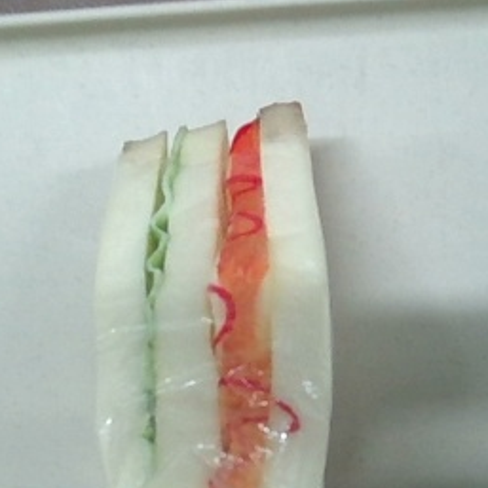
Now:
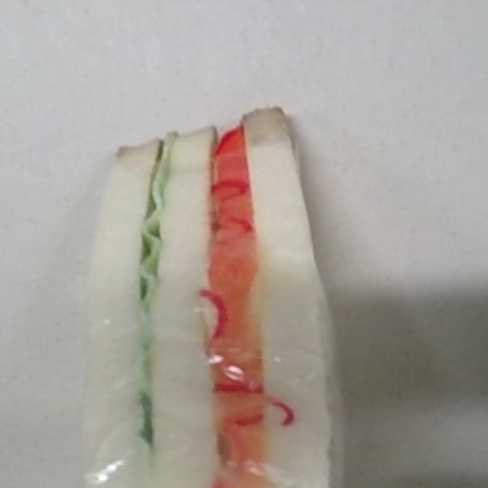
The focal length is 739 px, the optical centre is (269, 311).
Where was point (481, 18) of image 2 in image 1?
[486, 115]
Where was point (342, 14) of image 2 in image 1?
[364, 107]
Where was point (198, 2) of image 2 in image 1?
[237, 92]
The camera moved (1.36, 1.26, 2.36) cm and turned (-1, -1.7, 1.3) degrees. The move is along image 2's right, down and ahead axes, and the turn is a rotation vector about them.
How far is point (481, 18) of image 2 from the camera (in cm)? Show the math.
Same point in image 1: (486, 115)
Lens distortion: small
With the camera's turn undone = (486, 115) rotated by (1, 1.7, -1.3) degrees = (506, 94)
Disparity in y = 94 - 18 = 76 px
Pixels from centre = 94 - 311 = -217 px
Depth = (focal length * move down - pixels from centre * move ahead) / disparity = (739 * 1.26 - (-217) * 2.36) / 76 = (931.14 - (-512.12)) / 76 = 1443.26 / 76 = 19.0 cm
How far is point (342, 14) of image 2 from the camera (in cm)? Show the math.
Same point in image 1: (364, 107)
Lens distortion: small
With the camera's turn undone = (364, 107) rotated by (1, 1.7, -1.3) degrees = (382, 90)
Disparity in y = 90 - 14 = 76 px
Pixels from centre = 90 - 311 = -221 px
Depth = (focal length * move down - pixels from centre * move ahead) / disparity = (739 * 1.26 - (-221) * 2.36) / 76 = (931.14 - (-521.56)) / 76 = 1452.7 / 76 = 19.1 cm
